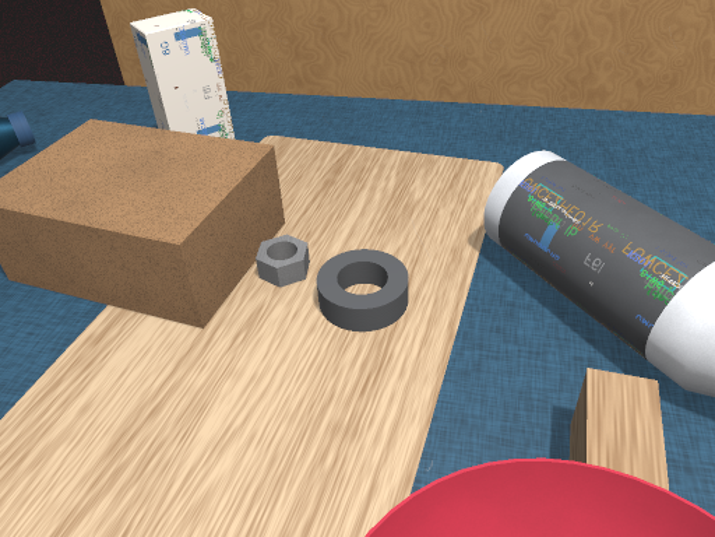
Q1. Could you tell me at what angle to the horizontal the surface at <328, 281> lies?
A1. Roughly 1 deg

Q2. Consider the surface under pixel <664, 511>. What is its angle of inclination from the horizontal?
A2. Roughly 77 deg

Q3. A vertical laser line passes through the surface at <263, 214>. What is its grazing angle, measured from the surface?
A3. Roughly 0 deg

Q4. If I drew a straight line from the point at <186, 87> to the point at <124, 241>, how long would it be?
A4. Roughly 0.19 meters

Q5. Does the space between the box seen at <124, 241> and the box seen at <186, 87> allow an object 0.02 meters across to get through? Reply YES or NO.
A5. YES

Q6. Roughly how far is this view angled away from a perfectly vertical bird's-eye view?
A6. Roughly 51 deg

